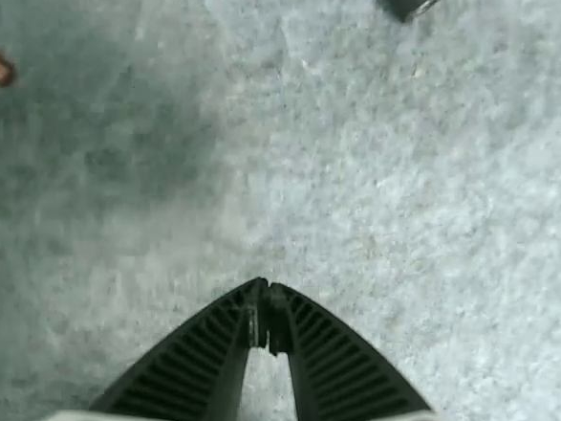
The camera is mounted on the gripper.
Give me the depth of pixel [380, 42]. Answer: It's about 16.5 centimeters away.
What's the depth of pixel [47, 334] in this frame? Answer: About 19.0 centimeters from the camera.
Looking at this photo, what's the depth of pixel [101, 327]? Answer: It's about 18.8 centimeters away.
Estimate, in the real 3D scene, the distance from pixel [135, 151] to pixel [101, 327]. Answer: Roughly 7.7 centimeters in a straight line.
